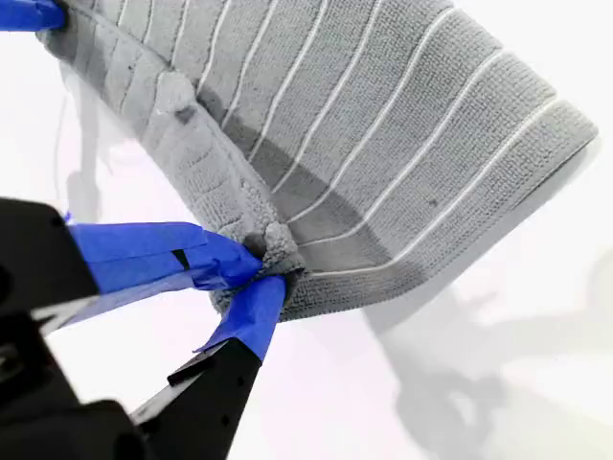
Which lies at a shorter distance from the camera: the point at (485, 199) or the point at (221, 29)?
Options: the point at (221, 29) | the point at (485, 199)
the point at (485, 199)

If you measured from the camera, would the point at (596, 242) or the point at (256, 421) be closer?
Options: the point at (596, 242) | the point at (256, 421)
the point at (596, 242)

what depth is the point at (586, 102) at
Options: 149 mm | 32 mm | 53 mm | 89 mm
149 mm

Need depth of the point at (464, 146) from the camera.
Options: 146 mm | 284 mm | 1075 mm | 553 mm
146 mm

Checking: how far is the point at (467, 221) from my camera right now?
Options: 97 mm | 150 mm | 232 mm
150 mm

Between the point at (467, 221) and the point at (586, 102), how far is it?
Options: 58 mm | 30 mm | 15 mm
58 mm

Can you estimate how far the point at (464, 146) is from the point at (596, 242)?
Options: 31 mm | 56 mm | 102 mm | 17 mm
56 mm

